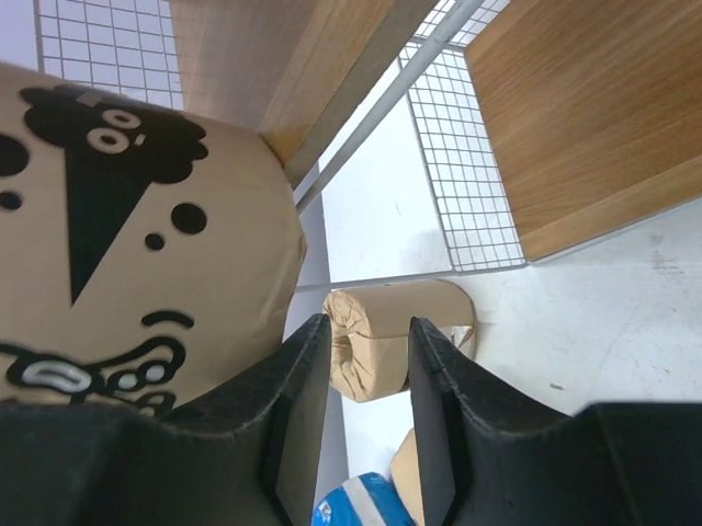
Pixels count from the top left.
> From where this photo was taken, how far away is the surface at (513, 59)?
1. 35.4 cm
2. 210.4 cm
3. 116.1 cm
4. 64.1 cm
1
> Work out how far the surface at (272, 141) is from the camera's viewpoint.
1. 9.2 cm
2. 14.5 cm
2
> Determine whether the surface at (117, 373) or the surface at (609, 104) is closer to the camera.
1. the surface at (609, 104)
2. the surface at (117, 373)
2
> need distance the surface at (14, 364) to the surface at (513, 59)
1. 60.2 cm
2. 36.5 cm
2
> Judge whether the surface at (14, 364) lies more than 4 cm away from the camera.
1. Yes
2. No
1
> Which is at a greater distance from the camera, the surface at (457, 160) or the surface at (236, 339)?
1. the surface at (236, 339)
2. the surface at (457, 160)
2
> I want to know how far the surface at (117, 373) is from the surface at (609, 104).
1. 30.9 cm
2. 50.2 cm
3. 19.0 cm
1
